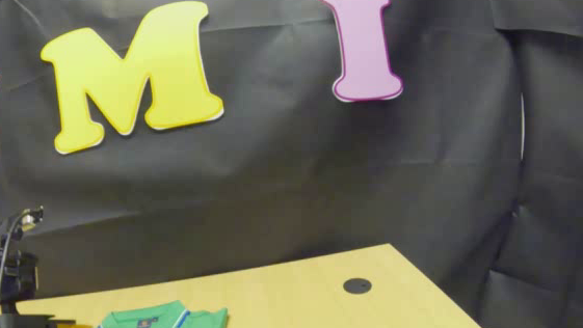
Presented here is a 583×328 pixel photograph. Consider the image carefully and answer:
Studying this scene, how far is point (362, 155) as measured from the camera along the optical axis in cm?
68.4

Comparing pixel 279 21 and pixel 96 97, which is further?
pixel 279 21

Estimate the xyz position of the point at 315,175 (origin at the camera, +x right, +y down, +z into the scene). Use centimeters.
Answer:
(4.8, 2.6, 67.0)

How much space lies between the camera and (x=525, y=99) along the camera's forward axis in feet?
2.357

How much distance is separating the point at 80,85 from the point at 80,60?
6.5 cm

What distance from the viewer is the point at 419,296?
1.682ft

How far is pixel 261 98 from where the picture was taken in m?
0.629

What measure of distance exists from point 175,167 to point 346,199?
1.164 ft

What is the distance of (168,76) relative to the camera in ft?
1.948

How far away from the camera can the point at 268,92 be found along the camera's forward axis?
63.1 cm

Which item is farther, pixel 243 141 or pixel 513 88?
pixel 513 88

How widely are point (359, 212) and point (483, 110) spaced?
1.431 ft

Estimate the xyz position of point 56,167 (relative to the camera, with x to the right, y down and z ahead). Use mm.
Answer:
(-462, -25, 552)

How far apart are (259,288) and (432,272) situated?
1.539 feet

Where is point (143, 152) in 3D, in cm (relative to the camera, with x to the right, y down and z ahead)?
(-27.5, -3.8, 59.2)

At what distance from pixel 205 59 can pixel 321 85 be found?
228 millimetres

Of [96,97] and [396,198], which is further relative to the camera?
[396,198]

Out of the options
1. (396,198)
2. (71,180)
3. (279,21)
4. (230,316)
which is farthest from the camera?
(396,198)

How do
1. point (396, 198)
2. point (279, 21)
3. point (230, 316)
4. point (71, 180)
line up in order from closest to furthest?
point (230, 316) → point (71, 180) → point (279, 21) → point (396, 198)

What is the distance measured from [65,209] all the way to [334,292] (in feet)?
1.845

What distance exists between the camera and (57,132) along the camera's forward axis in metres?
0.551

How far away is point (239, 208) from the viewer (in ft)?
2.112

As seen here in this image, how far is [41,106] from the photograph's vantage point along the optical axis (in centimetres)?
54.0
